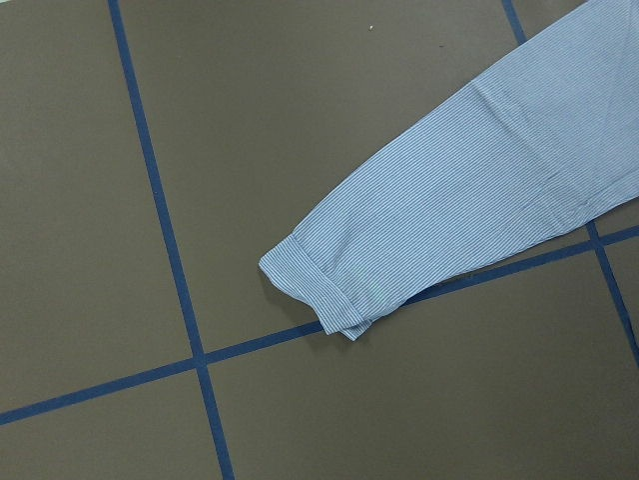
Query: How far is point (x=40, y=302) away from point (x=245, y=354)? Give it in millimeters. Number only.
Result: 194
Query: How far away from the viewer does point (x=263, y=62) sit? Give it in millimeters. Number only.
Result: 472
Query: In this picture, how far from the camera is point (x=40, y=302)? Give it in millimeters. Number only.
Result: 426
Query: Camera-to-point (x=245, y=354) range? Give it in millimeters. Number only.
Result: 429
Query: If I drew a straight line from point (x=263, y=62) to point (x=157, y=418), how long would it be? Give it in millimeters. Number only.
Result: 356
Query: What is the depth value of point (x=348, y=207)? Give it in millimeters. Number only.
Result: 450
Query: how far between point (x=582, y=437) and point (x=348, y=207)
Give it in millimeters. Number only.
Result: 307
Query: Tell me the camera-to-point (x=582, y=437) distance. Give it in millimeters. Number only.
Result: 433
